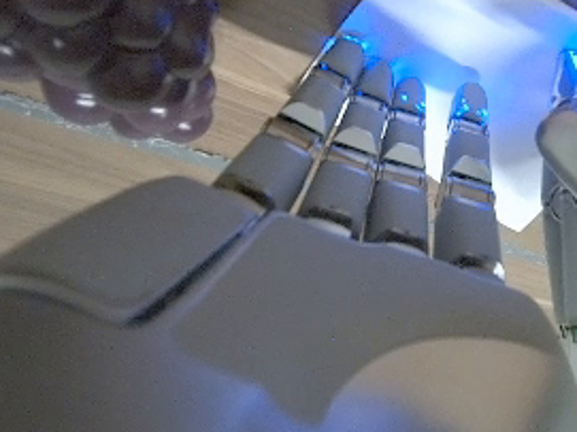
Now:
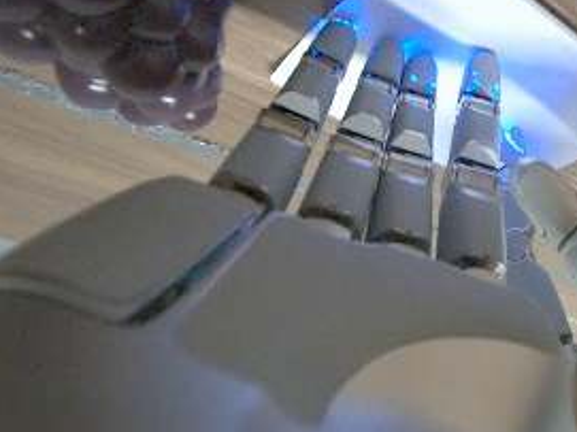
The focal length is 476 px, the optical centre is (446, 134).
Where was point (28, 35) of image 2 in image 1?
[6, 51]
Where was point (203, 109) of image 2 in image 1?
[197, 118]
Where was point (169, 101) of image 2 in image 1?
[159, 111]
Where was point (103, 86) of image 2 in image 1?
[90, 100]
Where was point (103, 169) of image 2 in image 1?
[109, 186]
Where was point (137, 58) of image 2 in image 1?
[121, 69]
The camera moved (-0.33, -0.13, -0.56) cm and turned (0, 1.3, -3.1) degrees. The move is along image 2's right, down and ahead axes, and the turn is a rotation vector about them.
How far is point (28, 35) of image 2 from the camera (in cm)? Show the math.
Match in image 1: (6, 51)
Lens distortion: small, but non-square pixels can throw off triangulation
Depth by eye ≈ 10.8 cm
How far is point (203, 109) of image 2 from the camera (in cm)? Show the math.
Match in image 1: (197, 118)
Lens distortion: small
With the camera's turn undone = (197, 118) rotated by (0, -1.3, 3.1) degrees = (184, 104)
Disparity in x = 184 − 203 = -19 px
Pixels from centre = 184 − 446 = -262 px
Depth = (focal length × move right − pixels from centre × move ahead) ÷ disparity = (476 × (-0.33) − (-262) × (-0.56)) ÷ (-19) = (-157.08 − 146.72) ÷ (-19) = -303.8 ÷ (-19) = 16.0 cm
